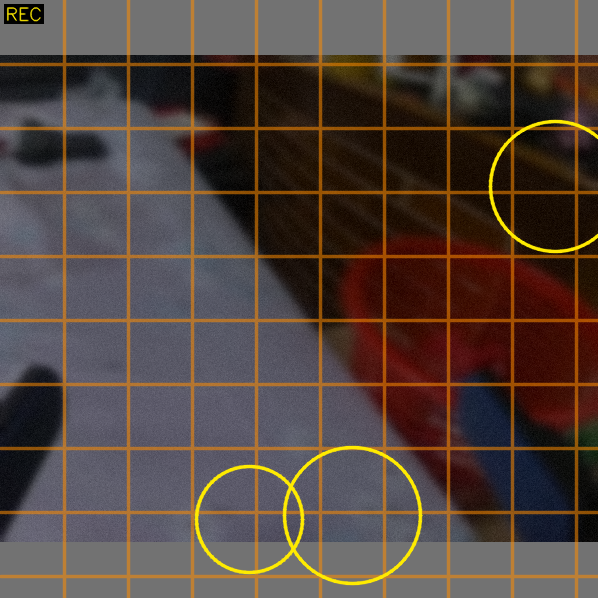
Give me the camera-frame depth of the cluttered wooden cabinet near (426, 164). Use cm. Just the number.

70.8

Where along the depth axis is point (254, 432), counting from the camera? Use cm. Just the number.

24.9

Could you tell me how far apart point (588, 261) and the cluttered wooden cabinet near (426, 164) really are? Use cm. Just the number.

30.1

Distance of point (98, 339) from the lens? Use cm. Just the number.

28.6

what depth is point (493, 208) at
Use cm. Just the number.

62.9

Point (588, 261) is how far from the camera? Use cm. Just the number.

52.2

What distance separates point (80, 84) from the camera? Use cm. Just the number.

136.8

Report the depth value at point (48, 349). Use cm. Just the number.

26.9

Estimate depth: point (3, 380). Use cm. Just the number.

23.9

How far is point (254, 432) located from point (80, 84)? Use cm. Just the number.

153.9

